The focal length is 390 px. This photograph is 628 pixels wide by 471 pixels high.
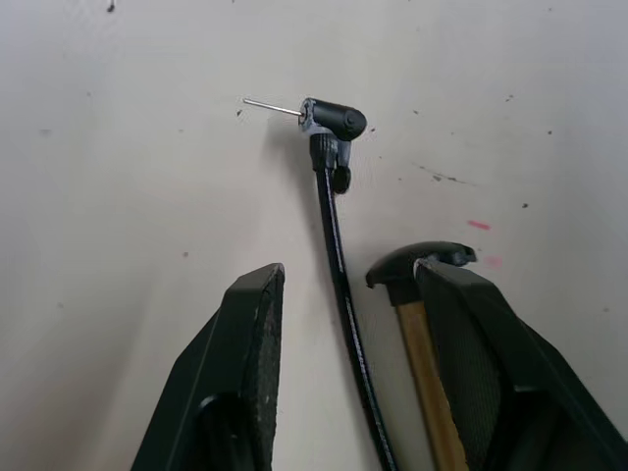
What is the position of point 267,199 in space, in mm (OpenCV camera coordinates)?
(-22, -18, 195)

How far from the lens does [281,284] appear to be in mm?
102

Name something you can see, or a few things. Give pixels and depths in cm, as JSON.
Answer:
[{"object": "thin black hose", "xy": [334, 255], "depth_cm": 18.6}]

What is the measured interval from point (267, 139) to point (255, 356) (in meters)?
0.155

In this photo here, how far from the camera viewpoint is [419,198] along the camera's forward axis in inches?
7.86

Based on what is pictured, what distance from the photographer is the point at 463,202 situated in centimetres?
20.1

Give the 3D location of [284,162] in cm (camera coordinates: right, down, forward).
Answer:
(-1.4, -3.8, 20.0)

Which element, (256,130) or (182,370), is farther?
(256,130)

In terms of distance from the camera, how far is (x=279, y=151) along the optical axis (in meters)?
0.201

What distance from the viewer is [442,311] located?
8.7cm

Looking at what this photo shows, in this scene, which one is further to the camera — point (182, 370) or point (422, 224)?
point (422, 224)

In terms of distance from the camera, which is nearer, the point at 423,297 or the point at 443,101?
the point at 423,297

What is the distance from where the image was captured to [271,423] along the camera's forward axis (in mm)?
76

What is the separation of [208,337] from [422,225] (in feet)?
0.493

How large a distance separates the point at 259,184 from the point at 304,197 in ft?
0.079

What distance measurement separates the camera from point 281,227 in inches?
7.55

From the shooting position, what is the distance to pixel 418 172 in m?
0.204

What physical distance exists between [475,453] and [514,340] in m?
0.023
